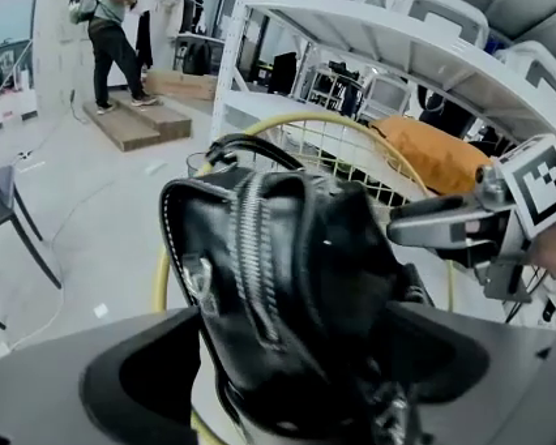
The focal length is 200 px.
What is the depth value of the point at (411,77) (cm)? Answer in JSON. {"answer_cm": 72.9}
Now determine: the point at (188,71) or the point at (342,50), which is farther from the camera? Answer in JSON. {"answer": "point at (188,71)"}
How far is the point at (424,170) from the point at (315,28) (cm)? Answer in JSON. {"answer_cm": 86.3}
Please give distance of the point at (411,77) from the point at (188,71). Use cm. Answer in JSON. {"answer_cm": 273.9}
